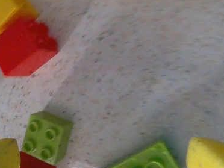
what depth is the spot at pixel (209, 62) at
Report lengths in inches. 6.8 in
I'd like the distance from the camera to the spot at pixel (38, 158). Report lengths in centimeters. 18.9 cm
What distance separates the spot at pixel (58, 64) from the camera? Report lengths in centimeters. 20.3 cm
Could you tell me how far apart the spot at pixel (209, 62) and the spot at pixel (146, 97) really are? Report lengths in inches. 2.0 in
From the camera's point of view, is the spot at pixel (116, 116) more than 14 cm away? Yes
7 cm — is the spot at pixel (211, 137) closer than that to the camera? No
